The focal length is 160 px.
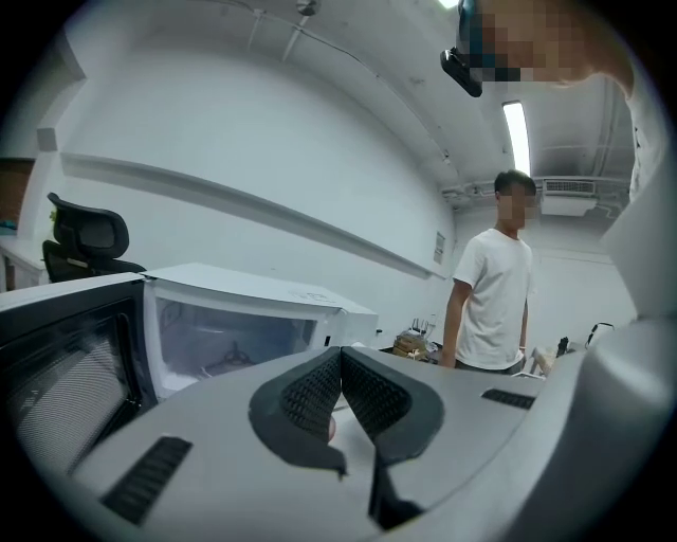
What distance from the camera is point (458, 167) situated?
206.3cm

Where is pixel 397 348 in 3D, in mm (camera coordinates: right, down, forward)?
(892, 1190, 2223)

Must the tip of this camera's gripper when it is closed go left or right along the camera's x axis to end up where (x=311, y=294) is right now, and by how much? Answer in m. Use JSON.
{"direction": "left", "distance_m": 0.071}

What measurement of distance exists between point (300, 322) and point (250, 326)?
22.8cm

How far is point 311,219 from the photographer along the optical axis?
1349mm

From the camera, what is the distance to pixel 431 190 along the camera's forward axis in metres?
2.335

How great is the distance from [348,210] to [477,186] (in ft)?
7.828

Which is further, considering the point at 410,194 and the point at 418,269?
the point at 418,269

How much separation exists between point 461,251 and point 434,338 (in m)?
1.889

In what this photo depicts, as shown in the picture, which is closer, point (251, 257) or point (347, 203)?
point (251, 257)

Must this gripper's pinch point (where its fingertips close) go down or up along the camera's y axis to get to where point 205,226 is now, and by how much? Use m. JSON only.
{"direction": "up", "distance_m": 0.393}

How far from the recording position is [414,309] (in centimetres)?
253.5

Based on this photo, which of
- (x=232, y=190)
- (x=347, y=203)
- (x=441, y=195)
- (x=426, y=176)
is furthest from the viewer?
(x=441, y=195)

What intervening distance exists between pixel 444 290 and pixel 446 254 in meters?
0.828

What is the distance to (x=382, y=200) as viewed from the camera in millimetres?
1717

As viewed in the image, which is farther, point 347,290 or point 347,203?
point 347,290

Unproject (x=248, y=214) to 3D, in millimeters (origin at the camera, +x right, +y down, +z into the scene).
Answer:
(-727, -456, 1146)

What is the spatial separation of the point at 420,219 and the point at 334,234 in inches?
56.89

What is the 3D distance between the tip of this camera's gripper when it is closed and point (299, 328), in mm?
284

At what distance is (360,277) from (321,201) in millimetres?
950

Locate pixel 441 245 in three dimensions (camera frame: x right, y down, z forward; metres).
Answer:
(1.902, -0.481, 2.643)

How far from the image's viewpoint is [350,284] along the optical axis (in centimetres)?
177.5

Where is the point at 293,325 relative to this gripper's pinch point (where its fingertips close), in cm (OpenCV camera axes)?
(-12.7, 9.1, 29.3)

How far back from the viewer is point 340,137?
4.382 feet

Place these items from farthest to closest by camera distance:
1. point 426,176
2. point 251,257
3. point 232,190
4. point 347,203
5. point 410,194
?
point 426,176, point 410,194, point 347,203, point 251,257, point 232,190

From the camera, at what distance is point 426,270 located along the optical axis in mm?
2541

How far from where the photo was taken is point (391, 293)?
7.125 ft
